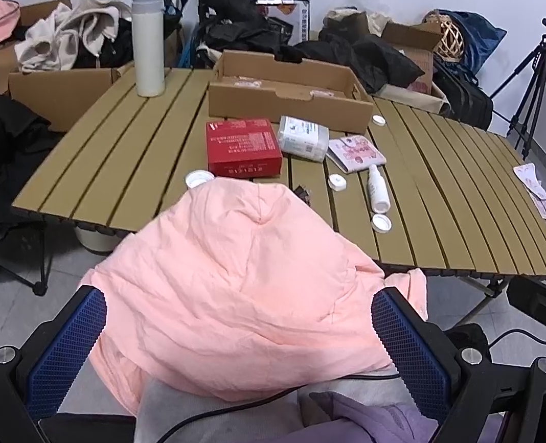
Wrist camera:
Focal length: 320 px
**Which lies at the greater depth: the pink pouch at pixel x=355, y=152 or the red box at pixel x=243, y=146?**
Probably the pink pouch.

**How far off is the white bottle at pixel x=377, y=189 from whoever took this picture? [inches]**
I'd say 17.7 inches.

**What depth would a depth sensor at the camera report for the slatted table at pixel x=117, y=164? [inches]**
The slatted table at pixel x=117, y=164 sits about 17.1 inches away.

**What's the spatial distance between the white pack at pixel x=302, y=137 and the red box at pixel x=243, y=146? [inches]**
3.8 inches or so.

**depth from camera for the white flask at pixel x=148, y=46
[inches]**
19.9 inches.

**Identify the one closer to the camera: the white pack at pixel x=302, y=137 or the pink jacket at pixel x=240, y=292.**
Going with the pink jacket.

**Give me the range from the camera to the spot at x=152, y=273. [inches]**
Somewhere near 11.1 inches.

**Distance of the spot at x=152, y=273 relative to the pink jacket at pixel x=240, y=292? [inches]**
Roughly 3.4 inches.

